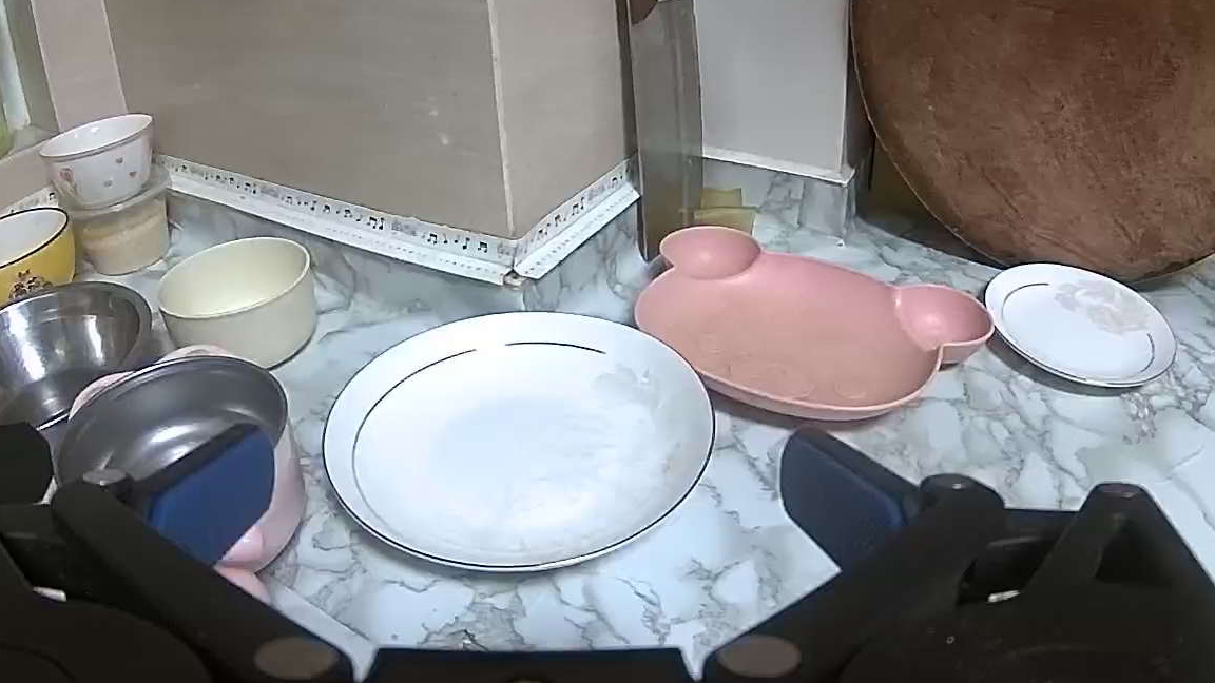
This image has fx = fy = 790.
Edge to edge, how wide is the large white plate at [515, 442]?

19.9cm wide.

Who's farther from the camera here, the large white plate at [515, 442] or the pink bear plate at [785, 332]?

That would be the pink bear plate.

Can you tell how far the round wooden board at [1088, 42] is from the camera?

It's 43.2cm away.

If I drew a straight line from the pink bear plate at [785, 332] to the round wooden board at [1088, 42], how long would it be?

Around 30.5cm.

